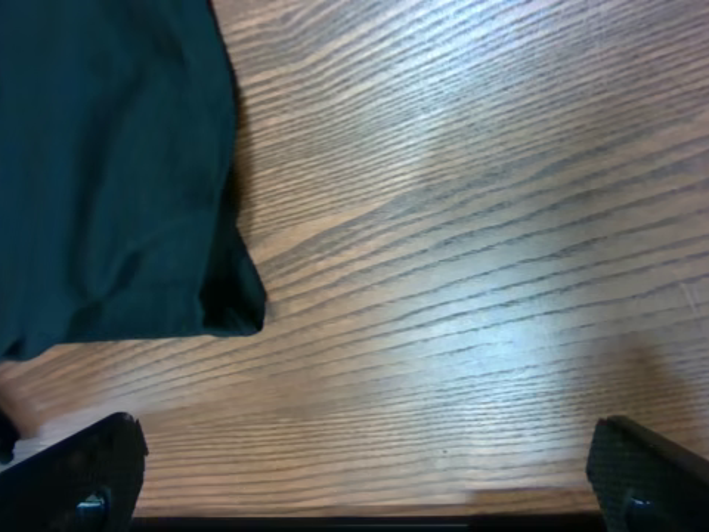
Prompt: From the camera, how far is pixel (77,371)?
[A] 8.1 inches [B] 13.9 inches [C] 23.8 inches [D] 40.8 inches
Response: B

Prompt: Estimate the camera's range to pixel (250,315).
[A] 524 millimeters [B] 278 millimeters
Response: B

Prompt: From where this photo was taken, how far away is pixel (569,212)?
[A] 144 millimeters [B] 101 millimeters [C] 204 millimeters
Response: C

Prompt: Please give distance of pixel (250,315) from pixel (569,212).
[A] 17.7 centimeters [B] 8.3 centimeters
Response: A

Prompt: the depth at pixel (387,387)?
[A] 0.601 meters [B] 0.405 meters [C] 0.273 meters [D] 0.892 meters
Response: C

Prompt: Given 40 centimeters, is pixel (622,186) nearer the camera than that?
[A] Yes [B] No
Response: A

